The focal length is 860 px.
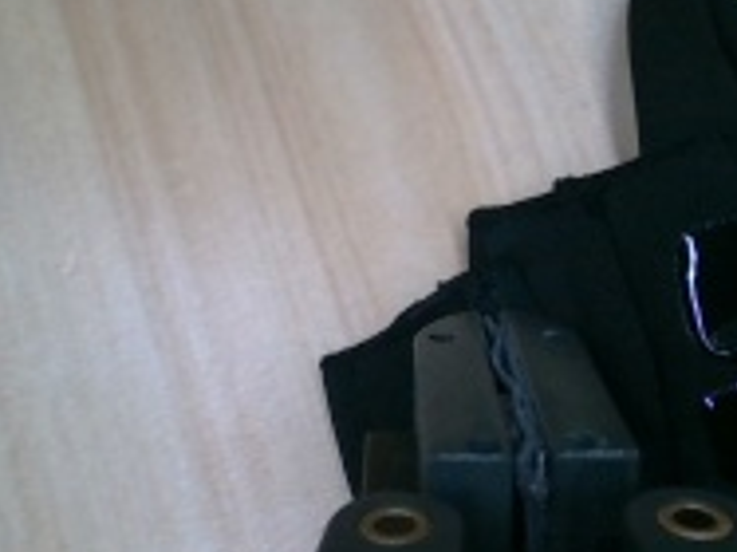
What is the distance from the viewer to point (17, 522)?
0.125 m

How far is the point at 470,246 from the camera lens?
11.5 cm

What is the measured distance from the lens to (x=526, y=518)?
75mm

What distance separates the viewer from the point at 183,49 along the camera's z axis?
14.0 centimetres

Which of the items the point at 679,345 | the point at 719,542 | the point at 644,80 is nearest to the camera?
the point at 719,542

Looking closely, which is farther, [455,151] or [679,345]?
[455,151]

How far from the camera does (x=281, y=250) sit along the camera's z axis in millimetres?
128

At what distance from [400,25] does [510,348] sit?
0.064m

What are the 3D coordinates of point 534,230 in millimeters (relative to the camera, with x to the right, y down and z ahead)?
(19, -5, 97)

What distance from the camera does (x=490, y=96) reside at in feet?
0.421

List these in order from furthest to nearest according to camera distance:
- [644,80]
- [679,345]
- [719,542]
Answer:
[644,80], [679,345], [719,542]

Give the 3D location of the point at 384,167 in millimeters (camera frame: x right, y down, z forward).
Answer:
(3, -16, 128)

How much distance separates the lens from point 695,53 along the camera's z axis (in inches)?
4.59

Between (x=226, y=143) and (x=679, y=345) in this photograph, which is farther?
(x=226, y=143)

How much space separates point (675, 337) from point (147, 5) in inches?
3.94

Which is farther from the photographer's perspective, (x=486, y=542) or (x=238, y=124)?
(x=238, y=124)

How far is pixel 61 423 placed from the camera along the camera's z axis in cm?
12.7

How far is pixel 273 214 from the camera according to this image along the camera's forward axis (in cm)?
13.0

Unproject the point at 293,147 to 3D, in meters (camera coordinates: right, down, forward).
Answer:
(-0.011, -0.019, 0.132)

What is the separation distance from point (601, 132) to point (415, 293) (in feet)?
0.118

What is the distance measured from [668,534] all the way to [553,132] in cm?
7.3

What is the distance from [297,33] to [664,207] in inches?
2.73
